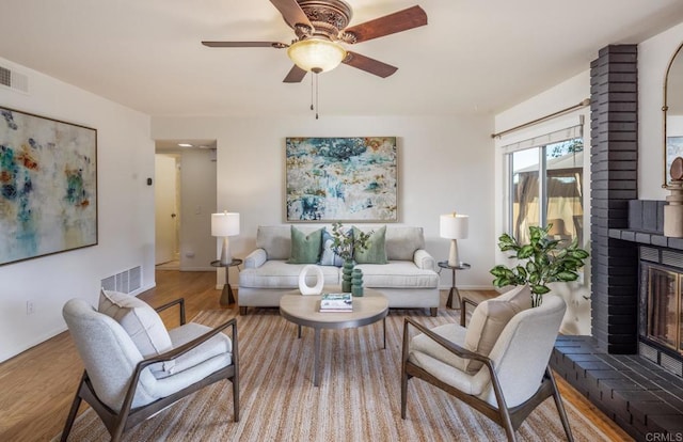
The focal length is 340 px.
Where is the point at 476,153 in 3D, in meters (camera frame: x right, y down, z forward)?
(1.91, -0.96, 4.84)

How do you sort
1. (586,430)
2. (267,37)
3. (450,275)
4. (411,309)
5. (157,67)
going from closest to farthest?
(586,430) → (267,37) → (157,67) → (411,309) → (450,275)

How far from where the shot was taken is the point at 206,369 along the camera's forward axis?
1891mm

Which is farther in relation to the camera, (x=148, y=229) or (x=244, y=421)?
(x=148, y=229)

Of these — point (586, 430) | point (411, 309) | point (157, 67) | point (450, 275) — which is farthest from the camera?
point (450, 275)

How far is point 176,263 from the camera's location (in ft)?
22.1

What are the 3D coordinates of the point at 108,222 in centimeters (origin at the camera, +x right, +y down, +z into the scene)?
(-276, 2, 406)

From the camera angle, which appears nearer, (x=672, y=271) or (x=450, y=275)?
(x=672, y=271)

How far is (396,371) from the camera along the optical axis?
2.63m

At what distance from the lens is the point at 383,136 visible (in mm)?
4812

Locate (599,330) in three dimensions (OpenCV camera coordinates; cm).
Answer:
(199, 85, 265)

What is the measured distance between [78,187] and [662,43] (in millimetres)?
5150

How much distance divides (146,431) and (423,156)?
13.9 feet

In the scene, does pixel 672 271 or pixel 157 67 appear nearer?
pixel 672 271

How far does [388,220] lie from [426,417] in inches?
118

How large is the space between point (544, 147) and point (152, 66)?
158 inches

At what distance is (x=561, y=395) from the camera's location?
2336 mm

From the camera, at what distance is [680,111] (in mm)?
2256

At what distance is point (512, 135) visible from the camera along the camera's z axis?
4297mm

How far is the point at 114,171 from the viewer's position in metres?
4.15

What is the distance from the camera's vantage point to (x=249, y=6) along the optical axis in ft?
6.64

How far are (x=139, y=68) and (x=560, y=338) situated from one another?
423 cm

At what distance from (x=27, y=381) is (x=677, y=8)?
4.94 meters
